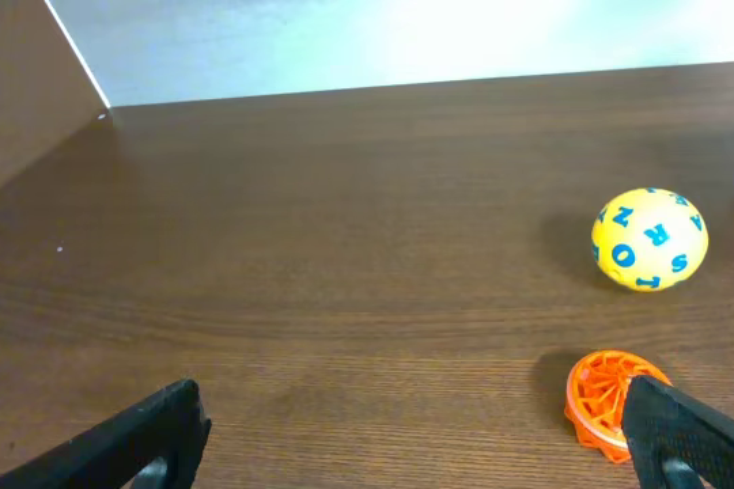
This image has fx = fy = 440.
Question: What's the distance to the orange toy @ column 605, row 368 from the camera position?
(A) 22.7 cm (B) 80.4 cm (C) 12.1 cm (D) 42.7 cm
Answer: (A) 22.7 cm

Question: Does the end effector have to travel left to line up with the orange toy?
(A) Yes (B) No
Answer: (B) No

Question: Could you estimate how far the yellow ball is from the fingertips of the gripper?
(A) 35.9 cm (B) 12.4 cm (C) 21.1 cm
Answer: (C) 21.1 cm

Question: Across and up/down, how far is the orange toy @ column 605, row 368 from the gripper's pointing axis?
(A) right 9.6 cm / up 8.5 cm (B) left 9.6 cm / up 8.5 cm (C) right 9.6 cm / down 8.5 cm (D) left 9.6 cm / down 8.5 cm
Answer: (C) right 9.6 cm / down 8.5 cm

